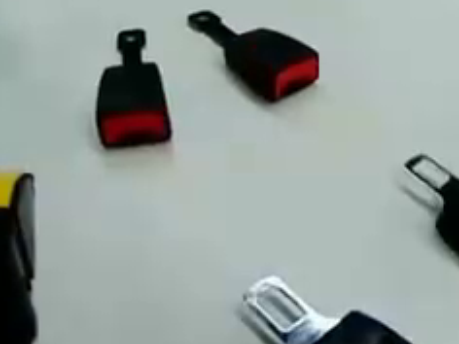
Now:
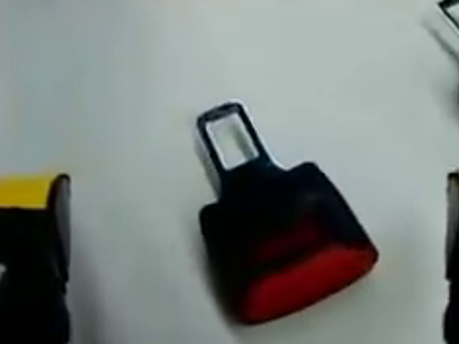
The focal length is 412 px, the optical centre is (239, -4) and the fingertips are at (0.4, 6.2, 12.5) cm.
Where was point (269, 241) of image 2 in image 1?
out of view
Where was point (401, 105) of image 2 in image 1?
[397, 252]
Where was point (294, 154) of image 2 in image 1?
[339, 307]
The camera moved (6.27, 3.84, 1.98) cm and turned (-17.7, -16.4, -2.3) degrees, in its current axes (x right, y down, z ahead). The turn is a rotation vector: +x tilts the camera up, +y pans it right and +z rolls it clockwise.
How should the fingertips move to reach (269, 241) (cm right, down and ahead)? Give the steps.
In image 1: out of view, so can't triangulate
Depth ≈ 10.7 cm
Right of the camera ≈ 0.9 cm
Down from the camera ≈ 7.3 cm
From the fingertips = (right, down, depth) - fingertips = (0.9, 7.3, 10.7) - (0.4, 6.2, 12.5) = (0.5, 1.1, -1.8) cm
If I closed now, would that point be between the fingertips? maybe
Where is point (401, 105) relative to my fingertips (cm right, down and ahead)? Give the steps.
In image 1: (397, 252)
Lens distortion: too large to triangulate
Depth ≈ 16.6 cm
Right of the camera ≈ 7.1 cm
Down from the camera ≈ 4.8 cm
From the fingertips = (right, down, depth) - fingertips = (7.1, 4.8, 16.6) - (0.4, 6.2, 12.5) = (6.7, -1.4, 4.1) cm
If I closed now, would that point be between the fingertips? no
